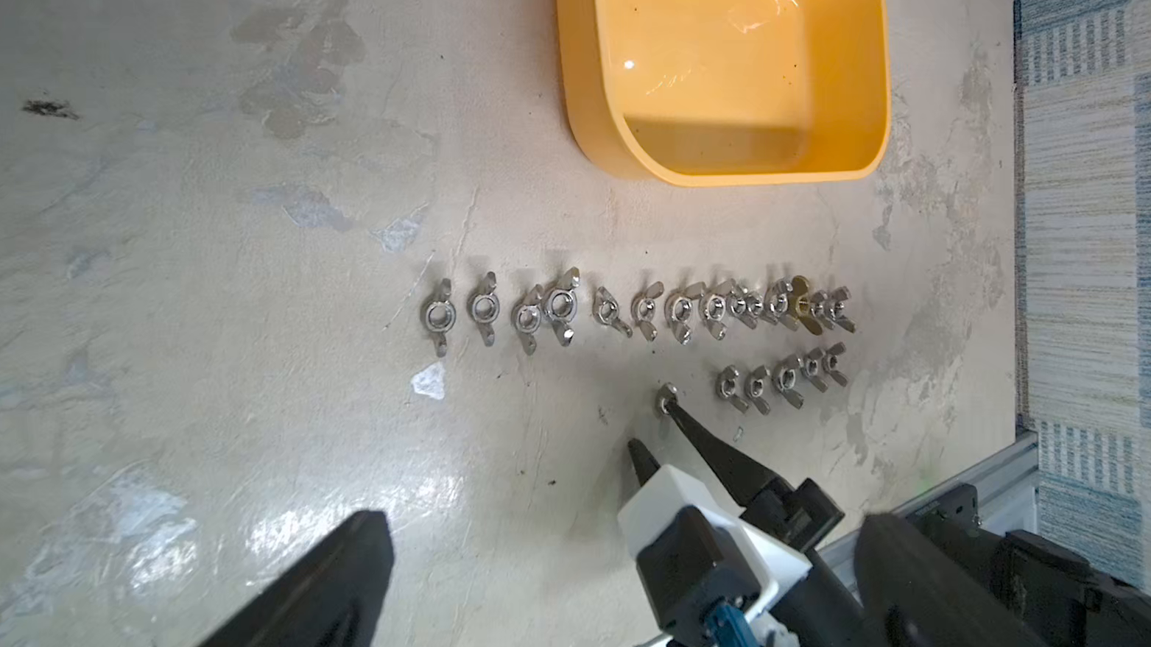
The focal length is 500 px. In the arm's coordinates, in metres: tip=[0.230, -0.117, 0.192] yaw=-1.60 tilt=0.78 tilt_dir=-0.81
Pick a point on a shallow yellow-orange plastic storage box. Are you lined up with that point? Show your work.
Shallow yellow-orange plastic storage box: pixel (722, 16)
Going straight down, the gripper lands at: (420, 386)
Offset right in the image ≈ 0.195 m
Offset up in the image ≈ 0.224 m
Image right, in the arm's axes = (cos(yaw), sin(yaw)) = (cos(-1.60), sin(-1.60)) = (-0.029, -1.000)
Image up, in the arm's axes = (-sin(yaw), cos(yaw)) = (1.000, -0.029)
Move = offset right * image right + offset up * image up = 0.195 * (-0.029, -1.000) + 0.224 * (1.000, -0.029) = (0.218, -0.201) m
Goal = tip + move = (0.230, -0.117) + (0.218, -0.201) = (0.448, -0.318) m
Length of the move = sqrt(0.218^2 + (-0.201)^2) = 0.297 m
Lined up (within 0.02 m)? 0.297 >= 0.02, so no
